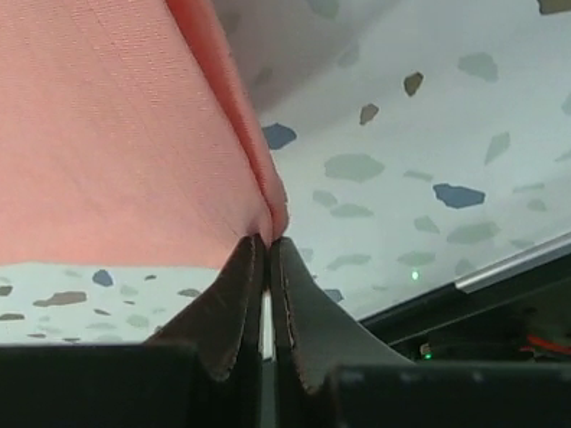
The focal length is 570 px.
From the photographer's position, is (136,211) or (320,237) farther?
(320,237)

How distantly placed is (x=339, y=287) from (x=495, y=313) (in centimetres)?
7.3

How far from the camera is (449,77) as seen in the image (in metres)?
0.16

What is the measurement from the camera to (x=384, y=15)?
0.14 meters

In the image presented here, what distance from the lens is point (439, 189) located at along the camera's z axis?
0.20 m

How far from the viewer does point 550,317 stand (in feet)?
0.91

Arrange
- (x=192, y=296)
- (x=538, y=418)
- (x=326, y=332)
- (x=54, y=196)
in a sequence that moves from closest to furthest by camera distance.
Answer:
(x=538, y=418) → (x=326, y=332) → (x=54, y=196) → (x=192, y=296)

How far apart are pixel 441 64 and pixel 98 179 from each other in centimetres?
11.4

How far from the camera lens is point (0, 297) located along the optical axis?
27.2cm

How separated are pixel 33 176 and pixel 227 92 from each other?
3.29 inches

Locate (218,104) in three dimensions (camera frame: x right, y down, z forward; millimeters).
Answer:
(-18, -30, 151)

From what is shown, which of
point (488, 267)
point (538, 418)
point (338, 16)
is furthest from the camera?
point (488, 267)

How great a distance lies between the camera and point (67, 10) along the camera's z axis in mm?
135

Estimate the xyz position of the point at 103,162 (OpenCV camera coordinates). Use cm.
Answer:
(-5.9, -1.7, 18.0)

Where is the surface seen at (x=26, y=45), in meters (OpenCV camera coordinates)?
(-0.068, -0.044, 0.144)

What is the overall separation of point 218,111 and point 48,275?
0.15 metres

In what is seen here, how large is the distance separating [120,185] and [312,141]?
6.6 cm

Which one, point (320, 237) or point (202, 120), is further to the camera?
point (320, 237)

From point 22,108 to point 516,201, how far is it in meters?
0.17

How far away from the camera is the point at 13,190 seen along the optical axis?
0.638ft

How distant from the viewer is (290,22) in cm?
14.2

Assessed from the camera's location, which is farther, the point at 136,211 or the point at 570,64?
the point at 136,211

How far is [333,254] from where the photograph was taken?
9.45 inches
